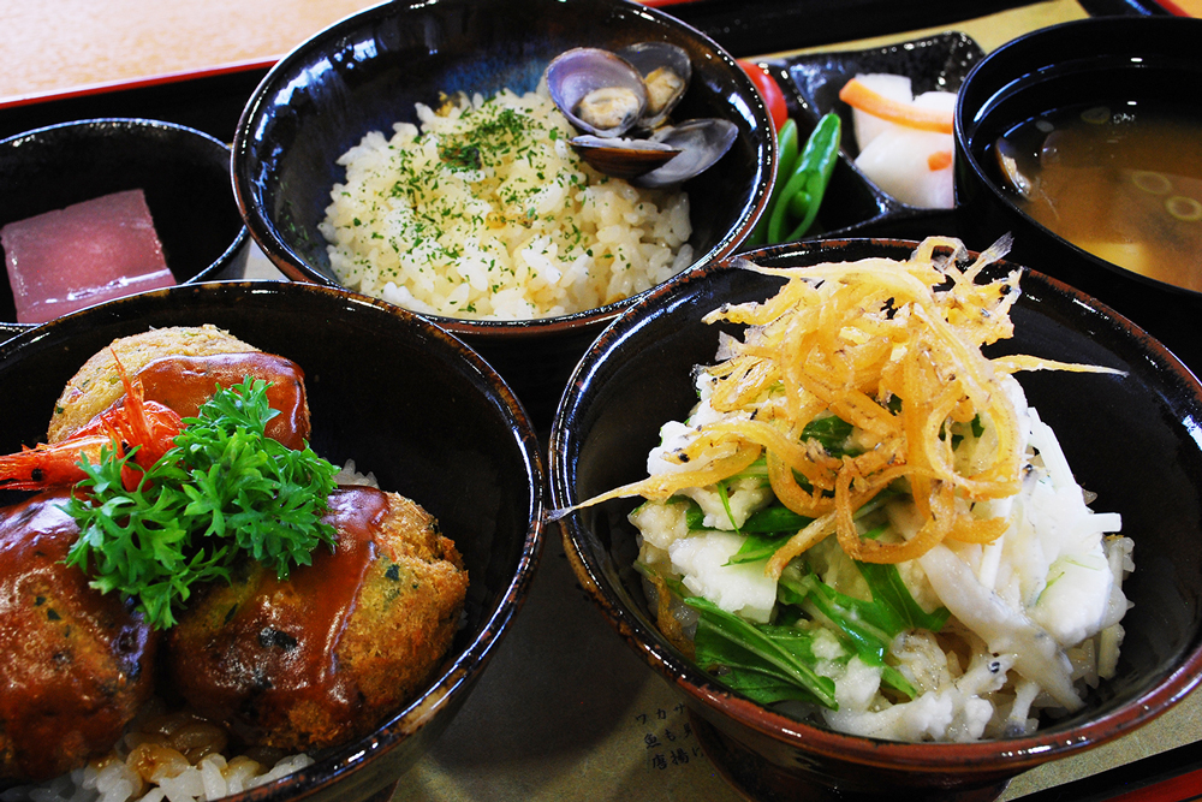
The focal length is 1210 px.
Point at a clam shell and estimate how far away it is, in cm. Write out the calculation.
Location: (623, 155)
Edge pixels: (576, 150), (674, 156)
Size in the image = sqrt((674 - 576)^2 + (156 - 150)^2) = 98 px
True size: about 2.5 cm
Depth = focal length * true size / size in the image = 1210 * 2.5 / 98 = 30.9 cm
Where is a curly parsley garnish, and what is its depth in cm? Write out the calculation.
Location: (201, 506)
Edge pixels: (69, 564), (321, 458)
Size in the image = sqrt((321 - 69)^2 + (564 - 458)^2) = 273 px
True size: about 4.5 cm
Depth = focal length * true size / size in the image = 1210 * 4.5 / 273 = 19.9 cm
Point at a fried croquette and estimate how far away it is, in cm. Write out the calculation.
Location: (326, 630)
Edge pixels: (196, 710), (456, 551)
Size in the image = sqrt((456 - 196)^2 + (710 - 551)^2) = 305 px
True size: about 5.0 cm
Depth = focal length * true size / size in the image = 1210 * 5.0 / 305 = 19.8 cm
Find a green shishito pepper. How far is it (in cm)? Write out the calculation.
Location: (805, 183)
Edge pixels: (779, 242), (837, 114)
Size in the image = sqrt((837 - 779)^2 + (242 - 114)^2) = 141 px
True size: about 3.8 cm
Depth = focal length * true size / size in the image = 1210 * 3.8 / 141 = 32.6 cm
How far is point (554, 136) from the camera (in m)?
0.319
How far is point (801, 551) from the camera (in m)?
0.201
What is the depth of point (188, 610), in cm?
19.7
